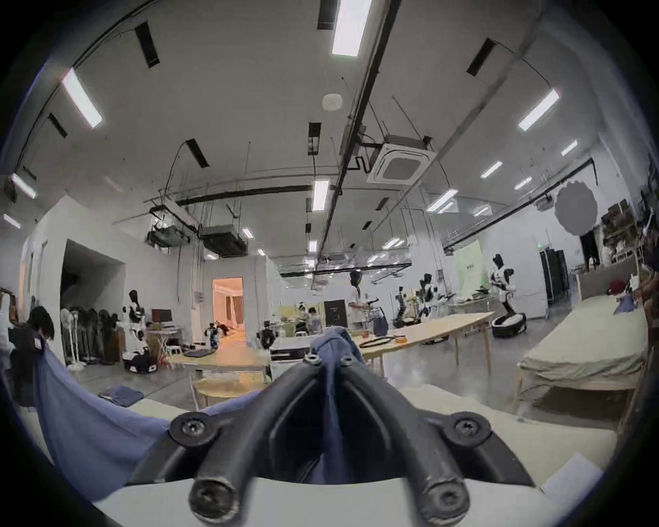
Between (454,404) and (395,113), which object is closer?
(454,404)

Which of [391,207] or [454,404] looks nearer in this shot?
[454,404]

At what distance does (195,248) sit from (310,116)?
5328 mm

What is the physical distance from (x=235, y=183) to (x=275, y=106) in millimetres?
3072

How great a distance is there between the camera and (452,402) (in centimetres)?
64.2

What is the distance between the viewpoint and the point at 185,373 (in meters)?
2.641

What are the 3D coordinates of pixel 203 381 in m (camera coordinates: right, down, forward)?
(-1.293, 1.205, 1.482)

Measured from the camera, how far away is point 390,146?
8.436ft

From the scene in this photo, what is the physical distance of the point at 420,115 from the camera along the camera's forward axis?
361.2cm

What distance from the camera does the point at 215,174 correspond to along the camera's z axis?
5006 mm

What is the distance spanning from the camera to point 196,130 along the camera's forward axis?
326.3 centimetres

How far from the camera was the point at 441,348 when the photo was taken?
318.2cm

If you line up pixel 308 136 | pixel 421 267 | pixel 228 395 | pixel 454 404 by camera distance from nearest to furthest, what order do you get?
pixel 454 404, pixel 228 395, pixel 308 136, pixel 421 267

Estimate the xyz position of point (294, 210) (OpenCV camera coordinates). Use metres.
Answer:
(-1.464, -2.223, 7.933)

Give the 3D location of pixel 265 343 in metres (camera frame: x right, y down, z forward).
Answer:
(-0.930, 1.163, 2.590)

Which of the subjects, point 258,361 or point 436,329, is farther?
point 436,329

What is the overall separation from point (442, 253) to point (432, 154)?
464.5 centimetres

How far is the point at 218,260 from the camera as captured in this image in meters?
6.156

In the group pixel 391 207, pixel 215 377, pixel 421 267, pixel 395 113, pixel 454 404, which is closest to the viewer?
pixel 454 404

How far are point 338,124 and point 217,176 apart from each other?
398.5cm

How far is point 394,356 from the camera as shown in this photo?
3.604 metres

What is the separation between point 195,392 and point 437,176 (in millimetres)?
8596

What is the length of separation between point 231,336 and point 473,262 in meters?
7.617
